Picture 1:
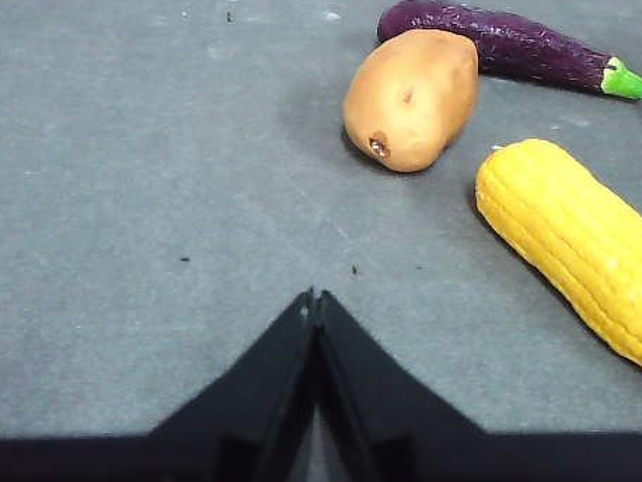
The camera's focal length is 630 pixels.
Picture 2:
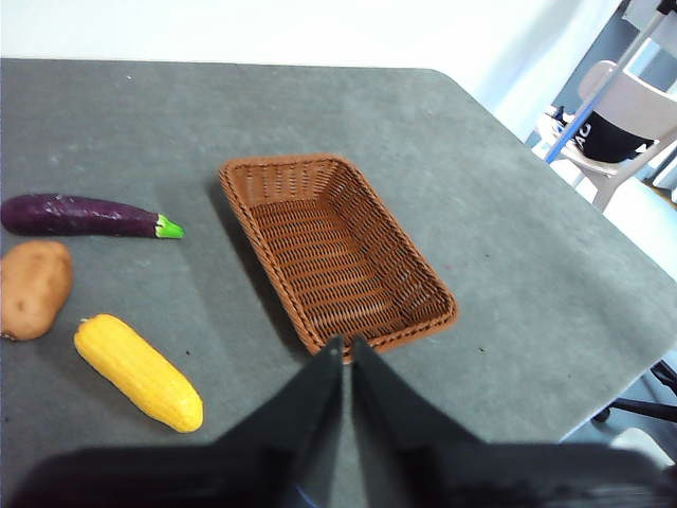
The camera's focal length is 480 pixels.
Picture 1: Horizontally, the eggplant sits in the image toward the right.
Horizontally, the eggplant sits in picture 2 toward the left.
